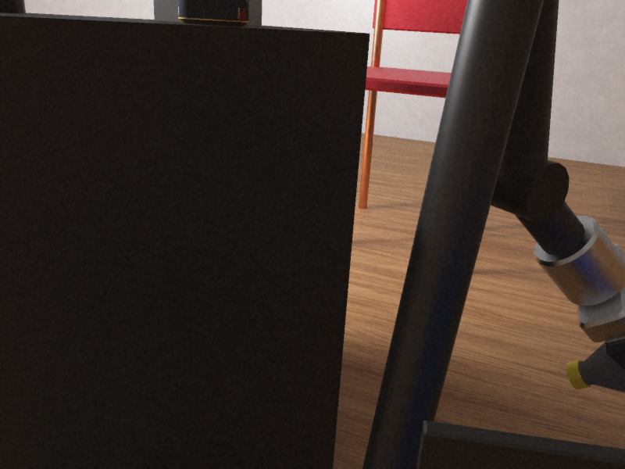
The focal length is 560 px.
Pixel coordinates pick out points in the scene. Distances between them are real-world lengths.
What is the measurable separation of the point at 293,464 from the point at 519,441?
53.8cm

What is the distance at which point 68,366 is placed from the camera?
19.18 inches

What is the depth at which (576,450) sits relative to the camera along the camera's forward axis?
0.653ft

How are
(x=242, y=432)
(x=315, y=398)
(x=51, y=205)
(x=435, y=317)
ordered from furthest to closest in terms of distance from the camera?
(x=315, y=398), (x=242, y=432), (x=51, y=205), (x=435, y=317)

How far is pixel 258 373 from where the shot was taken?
61.0 cm

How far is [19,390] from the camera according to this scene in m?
0.470

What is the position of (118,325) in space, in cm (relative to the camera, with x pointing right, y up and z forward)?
(-17.2, -8.1, 50.1)

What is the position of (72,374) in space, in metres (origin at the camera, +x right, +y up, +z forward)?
(-0.210, -0.122, 0.492)

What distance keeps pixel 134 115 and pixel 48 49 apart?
0.076 metres

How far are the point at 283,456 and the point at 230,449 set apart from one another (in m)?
0.081

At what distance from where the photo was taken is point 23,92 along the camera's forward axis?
401 mm

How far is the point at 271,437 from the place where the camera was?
0.652 metres

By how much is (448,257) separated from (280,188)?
24.7 cm

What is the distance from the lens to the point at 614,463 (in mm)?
196

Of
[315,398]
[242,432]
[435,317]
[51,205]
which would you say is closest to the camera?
[435,317]

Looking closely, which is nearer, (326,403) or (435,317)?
(435,317)

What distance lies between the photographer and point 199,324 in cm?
54.7

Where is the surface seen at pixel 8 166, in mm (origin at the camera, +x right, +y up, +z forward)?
(-222, 50, 411)

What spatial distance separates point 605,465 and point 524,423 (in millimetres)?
770

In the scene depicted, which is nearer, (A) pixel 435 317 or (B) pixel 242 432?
(A) pixel 435 317

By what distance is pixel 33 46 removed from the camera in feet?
1.298

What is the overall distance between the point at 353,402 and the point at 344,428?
68 mm

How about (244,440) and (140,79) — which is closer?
(140,79)
